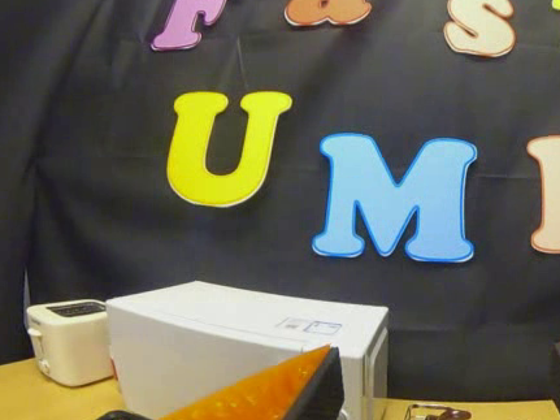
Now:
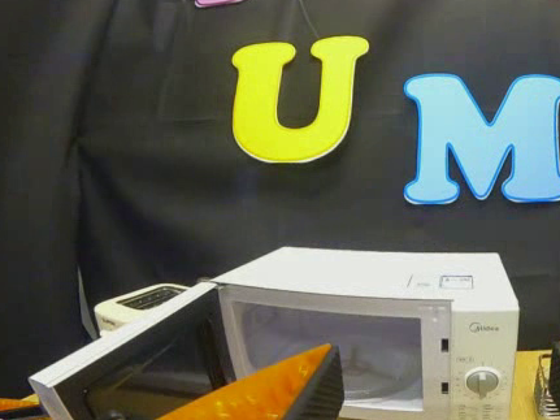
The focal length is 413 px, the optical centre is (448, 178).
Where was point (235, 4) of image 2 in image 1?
[184, 50]
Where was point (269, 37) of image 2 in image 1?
[208, 86]
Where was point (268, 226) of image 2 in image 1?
[189, 261]
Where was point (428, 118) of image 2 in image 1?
[339, 176]
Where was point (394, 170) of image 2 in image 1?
[306, 222]
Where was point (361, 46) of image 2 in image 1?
[285, 102]
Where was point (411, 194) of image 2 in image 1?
[318, 245]
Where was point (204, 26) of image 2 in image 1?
[155, 69]
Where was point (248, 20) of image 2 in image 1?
[193, 67]
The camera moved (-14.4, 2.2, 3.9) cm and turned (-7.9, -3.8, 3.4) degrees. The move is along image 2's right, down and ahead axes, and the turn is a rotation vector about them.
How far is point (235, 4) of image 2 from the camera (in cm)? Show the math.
Same point in image 1: (184, 50)
Lens distortion: too large to triangulate
Depth by eye ≈ 84.7 cm
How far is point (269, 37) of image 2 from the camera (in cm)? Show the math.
Same point in image 1: (208, 86)
Lens distortion: too large to triangulate
Depth by eye ≈ 84.7 cm
